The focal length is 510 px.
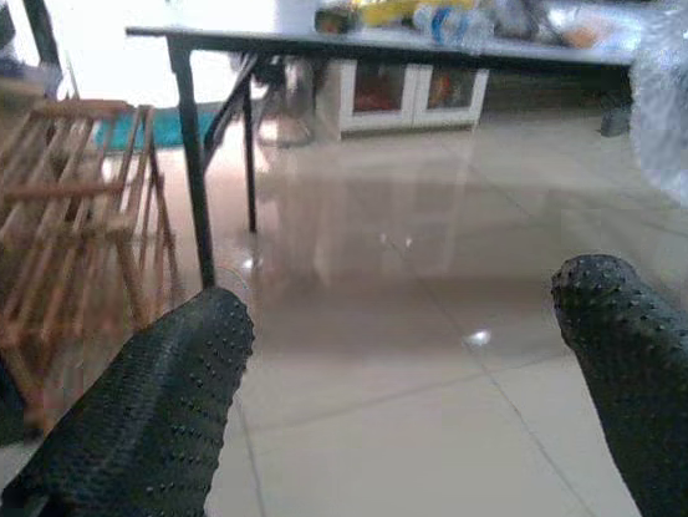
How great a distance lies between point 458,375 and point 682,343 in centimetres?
100.9

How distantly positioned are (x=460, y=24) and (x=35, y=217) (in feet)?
2.030

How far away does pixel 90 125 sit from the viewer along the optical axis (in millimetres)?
962

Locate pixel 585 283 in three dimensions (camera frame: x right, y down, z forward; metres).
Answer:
(0.042, 0.004, 0.086)

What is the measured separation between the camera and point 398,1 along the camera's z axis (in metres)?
0.732

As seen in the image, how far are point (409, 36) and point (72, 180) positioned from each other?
1.830 ft

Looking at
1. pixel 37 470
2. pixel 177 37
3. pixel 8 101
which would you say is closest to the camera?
pixel 37 470

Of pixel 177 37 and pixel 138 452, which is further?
pixel 177 37

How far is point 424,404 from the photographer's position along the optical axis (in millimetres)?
960

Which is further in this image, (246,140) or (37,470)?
(246,140)

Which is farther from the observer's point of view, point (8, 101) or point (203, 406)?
point (8, 101)

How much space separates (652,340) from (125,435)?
0.069m

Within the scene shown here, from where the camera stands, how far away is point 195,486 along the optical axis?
70 millimetres

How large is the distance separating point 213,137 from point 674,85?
735 millimetres

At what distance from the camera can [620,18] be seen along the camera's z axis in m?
0.730

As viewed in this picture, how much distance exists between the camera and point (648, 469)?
0.065m

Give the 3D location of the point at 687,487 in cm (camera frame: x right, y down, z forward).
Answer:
(4.2, 2.8, 5.9)

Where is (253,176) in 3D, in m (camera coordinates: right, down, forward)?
(-0.237, -0.215, 1.347)

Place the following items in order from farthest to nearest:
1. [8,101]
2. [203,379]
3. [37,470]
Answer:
[8,101]
[203,379]
[37,470]

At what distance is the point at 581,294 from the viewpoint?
0.086 m

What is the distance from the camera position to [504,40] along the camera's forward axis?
2.355 ft

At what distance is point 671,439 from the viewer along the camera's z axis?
6.2 cm

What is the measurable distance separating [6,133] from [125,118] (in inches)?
8.73
